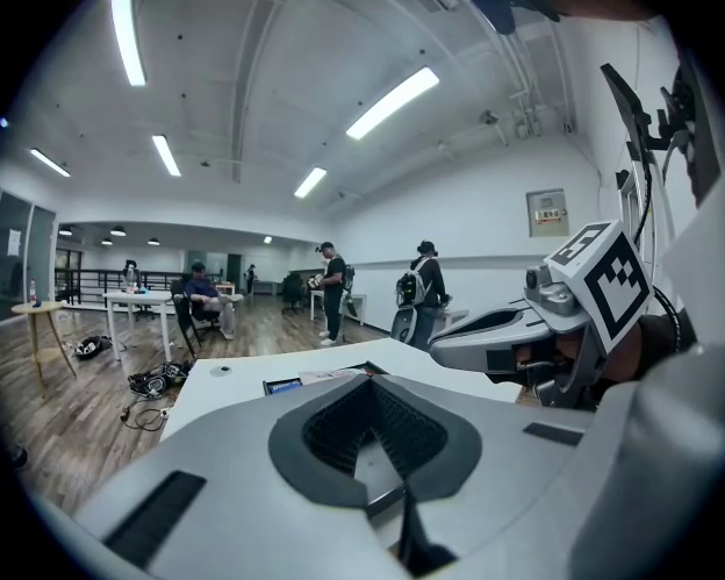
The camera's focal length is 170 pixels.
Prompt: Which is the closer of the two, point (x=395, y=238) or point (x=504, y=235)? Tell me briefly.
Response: Of point (x=395, y=238) and point (x=504, y=235), the one in front from the camera's view is point (x=504, y=235).

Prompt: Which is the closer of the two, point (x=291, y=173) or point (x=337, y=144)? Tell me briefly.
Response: Of point (x=291, y=173) and point (x=337, y=144), the one in front from the camera's view is point (x=337, y=144).

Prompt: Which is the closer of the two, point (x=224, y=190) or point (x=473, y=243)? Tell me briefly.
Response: Of point (x=224, y=190) and point (x=473, y=243), the one in front from the camera's view is point (x=473, y=243).

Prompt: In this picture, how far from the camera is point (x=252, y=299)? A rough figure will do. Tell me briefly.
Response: Point (x=252, y=299) appears at a camera distance of 5.0 meters.

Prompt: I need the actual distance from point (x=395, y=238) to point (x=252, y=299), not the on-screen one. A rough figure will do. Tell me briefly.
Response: The 3D distance between point (x=395, y=238) and point (x=252, y=299) comes to 4.6 meters.

